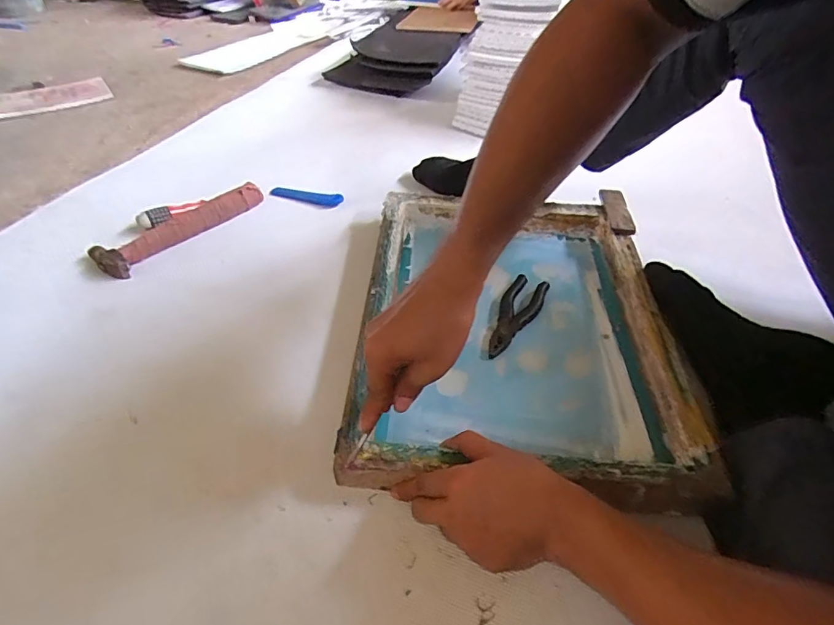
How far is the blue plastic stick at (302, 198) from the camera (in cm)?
82.2
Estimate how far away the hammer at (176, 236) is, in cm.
72.3
